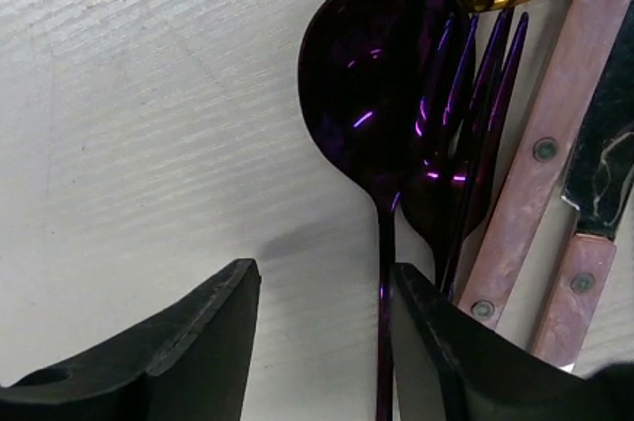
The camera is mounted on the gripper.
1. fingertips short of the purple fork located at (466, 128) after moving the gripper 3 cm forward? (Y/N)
N.
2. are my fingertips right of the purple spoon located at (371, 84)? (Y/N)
N.
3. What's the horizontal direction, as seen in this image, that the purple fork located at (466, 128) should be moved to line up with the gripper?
Left.
